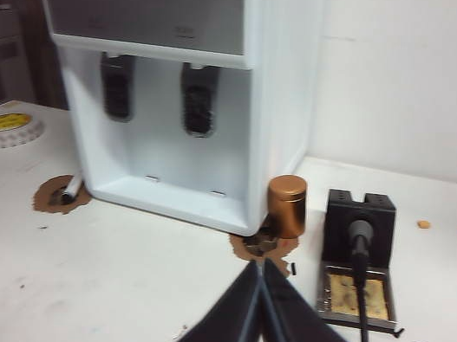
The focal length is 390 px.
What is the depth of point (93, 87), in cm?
47.6
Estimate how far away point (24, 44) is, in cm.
182.0
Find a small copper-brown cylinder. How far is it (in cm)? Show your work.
Position in the image: (287, 189)
Edge pixels: (287, 175), (287, 237)
Apparent size = 237 − 175 = 62 px
True size ≈ 7.6 cm
Distance from the camera = focal length × true size / apparent size = 390 × 7.6 / 62 = 47.8 cm
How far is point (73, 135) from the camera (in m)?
0.722
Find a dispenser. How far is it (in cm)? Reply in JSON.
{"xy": [189, 54], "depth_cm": 37.3}
